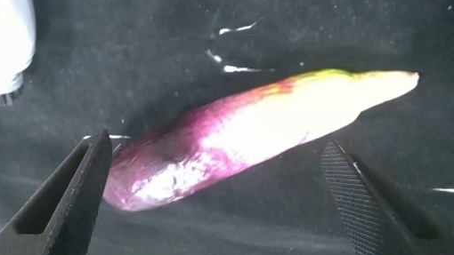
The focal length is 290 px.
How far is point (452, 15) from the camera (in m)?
0.100
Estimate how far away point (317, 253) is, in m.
0.221
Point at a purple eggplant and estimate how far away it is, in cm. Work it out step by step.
Pixel: (242, 135)
Opposite edges: (242, 93), (270, 157)
Span in pixels = sqrt((270 - 242)^2 + (157 - 93)^2) = 70 px
Real span ≈ 3.1 cm
Distance = focal length * real span / span in pixels = 290 * 3.1 / 70 = 12.8 cm
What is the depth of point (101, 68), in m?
0.159
